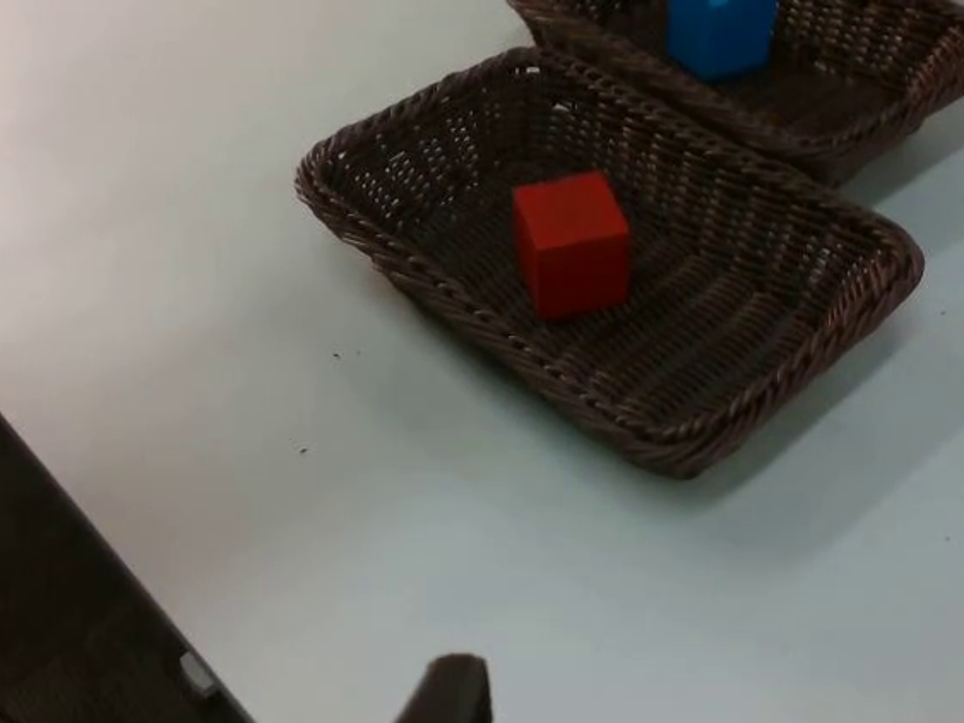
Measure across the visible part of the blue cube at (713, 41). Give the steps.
Physical size ≈ 6.4 cm
Edge pixels: (668, 41), (769, 41)
Size in the image = 769 - 668 = 101 px
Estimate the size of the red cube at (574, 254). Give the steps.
Physical size ≈ 6.8 cm
Edge pixels: (560, 180), (586, 311)
Size in the image = √((586 - 560)² + (311 - 180)²) = 134 px
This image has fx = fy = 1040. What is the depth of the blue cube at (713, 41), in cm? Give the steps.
Depth = focal length × physical size / size in the image = 1040 × 6.4 / 101 = 65.9 cm
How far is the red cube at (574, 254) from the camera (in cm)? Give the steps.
Depth = focal length × physical size / size in the image = 1040 × 6.8 / 134 = 52.8 cm
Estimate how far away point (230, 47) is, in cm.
75.9
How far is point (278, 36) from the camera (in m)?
0.767
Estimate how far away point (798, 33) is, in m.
0.703
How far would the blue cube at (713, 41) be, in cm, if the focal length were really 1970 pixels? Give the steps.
Depth = focal length × physical size / size in the image = 1970 × 6.4 / 101 = 124.8 cm
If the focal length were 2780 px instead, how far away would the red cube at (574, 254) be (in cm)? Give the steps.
Depth = focal length × physical size / size in the image = 2780 × 6.8 / 134 = 141.1 cm
